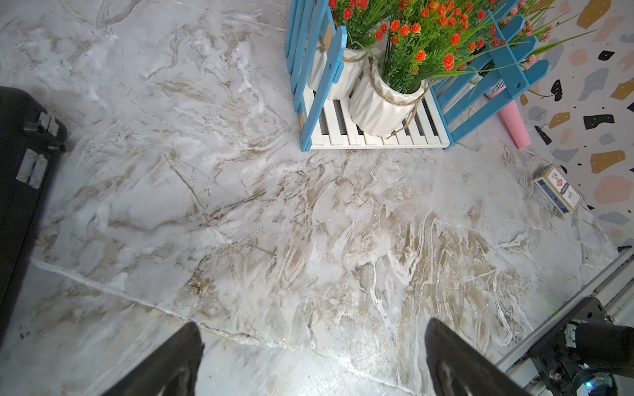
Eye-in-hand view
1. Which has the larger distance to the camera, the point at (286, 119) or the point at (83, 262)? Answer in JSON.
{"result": "point at (286, 119)"}
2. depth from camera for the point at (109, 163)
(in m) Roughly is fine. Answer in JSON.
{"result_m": 0.27}
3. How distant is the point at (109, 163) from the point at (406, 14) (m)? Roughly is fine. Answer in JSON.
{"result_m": 0.38}
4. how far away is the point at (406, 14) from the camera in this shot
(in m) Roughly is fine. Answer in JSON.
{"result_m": 0.24}
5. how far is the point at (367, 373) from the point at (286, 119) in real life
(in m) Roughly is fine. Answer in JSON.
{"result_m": 0.35}
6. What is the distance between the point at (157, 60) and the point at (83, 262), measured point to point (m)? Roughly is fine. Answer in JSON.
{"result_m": 0.27}
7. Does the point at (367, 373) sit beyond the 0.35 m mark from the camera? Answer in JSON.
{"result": false}
